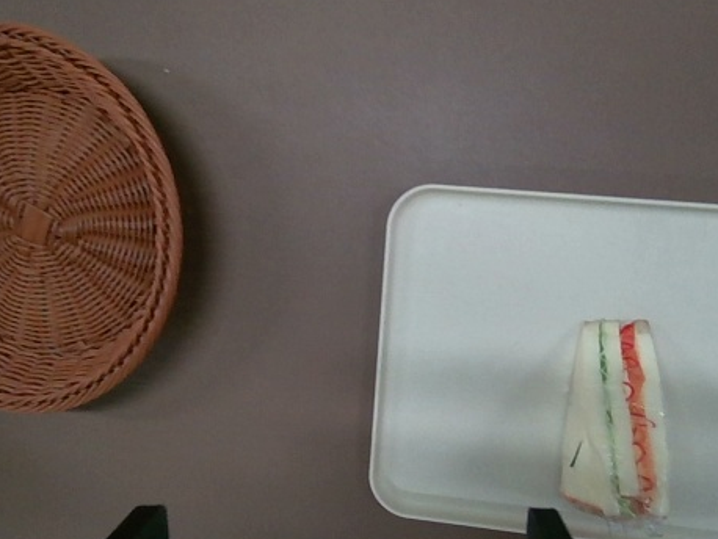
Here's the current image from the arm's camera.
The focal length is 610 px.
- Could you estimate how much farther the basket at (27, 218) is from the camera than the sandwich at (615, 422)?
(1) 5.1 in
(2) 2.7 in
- 1
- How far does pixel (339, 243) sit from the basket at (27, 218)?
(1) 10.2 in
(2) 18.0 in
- 1
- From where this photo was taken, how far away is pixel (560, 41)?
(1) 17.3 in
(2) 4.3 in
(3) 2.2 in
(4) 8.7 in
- 1
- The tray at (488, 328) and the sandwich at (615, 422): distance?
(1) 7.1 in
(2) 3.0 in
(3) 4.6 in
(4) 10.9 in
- 3
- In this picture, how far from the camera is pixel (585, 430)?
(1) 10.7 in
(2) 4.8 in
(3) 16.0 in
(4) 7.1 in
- 3
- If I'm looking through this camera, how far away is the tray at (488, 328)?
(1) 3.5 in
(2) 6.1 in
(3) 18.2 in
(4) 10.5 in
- 3
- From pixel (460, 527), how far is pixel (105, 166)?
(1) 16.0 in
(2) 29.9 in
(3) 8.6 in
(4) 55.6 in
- 1
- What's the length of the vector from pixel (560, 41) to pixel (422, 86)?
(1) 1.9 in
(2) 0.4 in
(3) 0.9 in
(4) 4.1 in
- 4
